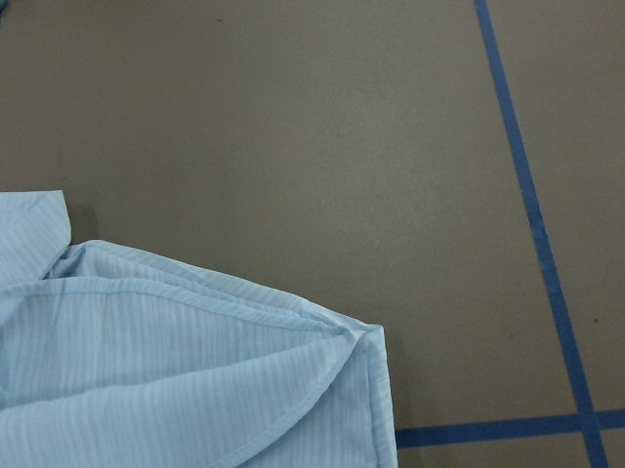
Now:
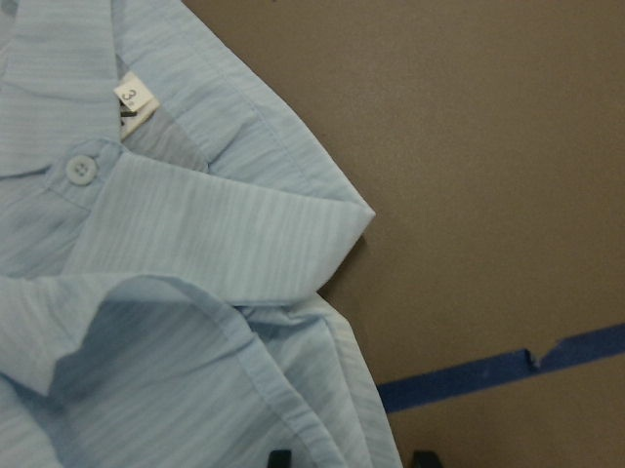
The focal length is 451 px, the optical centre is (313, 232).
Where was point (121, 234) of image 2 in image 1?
out of view
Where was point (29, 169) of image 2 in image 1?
out of view
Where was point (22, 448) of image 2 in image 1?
out of view
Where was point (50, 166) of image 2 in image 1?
out of view
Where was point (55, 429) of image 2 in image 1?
out of view
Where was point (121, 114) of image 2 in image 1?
out of view
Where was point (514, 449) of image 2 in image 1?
out of view
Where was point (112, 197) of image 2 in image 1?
out of view
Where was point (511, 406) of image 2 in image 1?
out of view
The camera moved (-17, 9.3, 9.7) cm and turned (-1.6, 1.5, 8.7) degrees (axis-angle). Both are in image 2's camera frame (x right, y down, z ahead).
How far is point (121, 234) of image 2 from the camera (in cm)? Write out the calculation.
In image 1: out of view, so can't triangulate
Depth by eye: about 17.9 cm
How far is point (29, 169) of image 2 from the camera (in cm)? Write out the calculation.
In image 1: out of view, so can't triangulate
Depth by eye: about 19.1 cm
